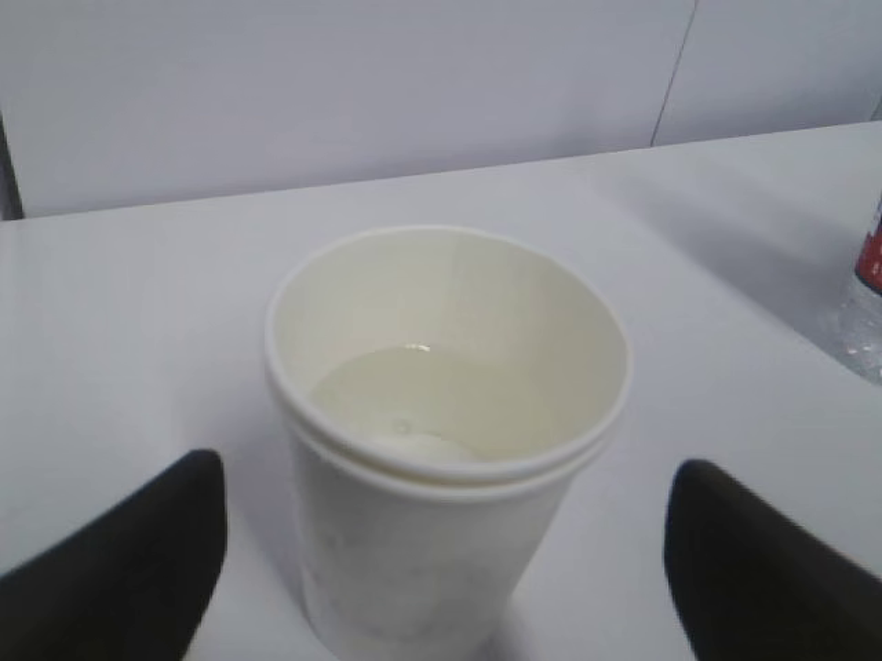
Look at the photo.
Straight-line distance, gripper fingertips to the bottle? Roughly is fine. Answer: 24 centimeters
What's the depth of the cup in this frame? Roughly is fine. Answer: 11 centimeters
